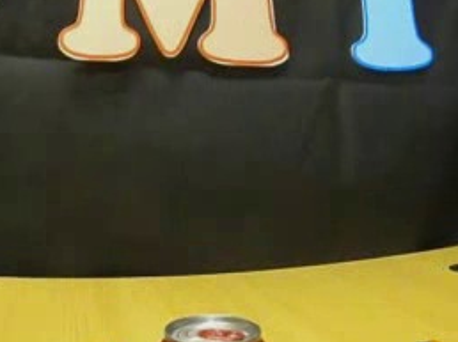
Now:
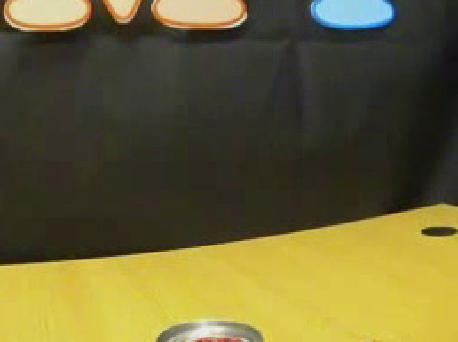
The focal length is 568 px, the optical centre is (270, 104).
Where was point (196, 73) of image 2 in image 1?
[238, 109]
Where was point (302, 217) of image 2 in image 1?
[335, 250]
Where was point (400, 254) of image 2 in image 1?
[424, 286]
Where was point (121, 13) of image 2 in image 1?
[169, 48]
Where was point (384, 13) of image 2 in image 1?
[423, 56]
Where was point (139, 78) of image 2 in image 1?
[184, 112]
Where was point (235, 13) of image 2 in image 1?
[278, 52]
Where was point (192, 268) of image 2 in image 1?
[221, 291]
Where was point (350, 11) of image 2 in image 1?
[390, 53]
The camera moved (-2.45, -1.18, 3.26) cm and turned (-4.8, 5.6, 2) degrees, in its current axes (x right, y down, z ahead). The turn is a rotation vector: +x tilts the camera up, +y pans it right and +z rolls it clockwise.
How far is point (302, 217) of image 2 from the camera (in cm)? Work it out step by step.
In image 1: (335, 250)
Lens distortion: too large to triangulate
Estimated depth ~ 84.3 cm
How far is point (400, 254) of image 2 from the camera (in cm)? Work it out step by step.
In image 1: (424, 286)
Lens distortion: too large to triangulate
Estimated depth ~ 70.0 cm
